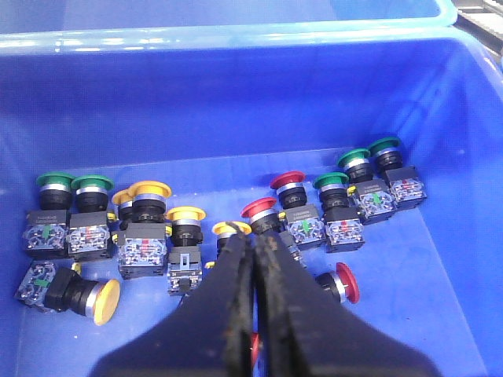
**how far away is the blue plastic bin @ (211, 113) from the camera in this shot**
14.5 inches

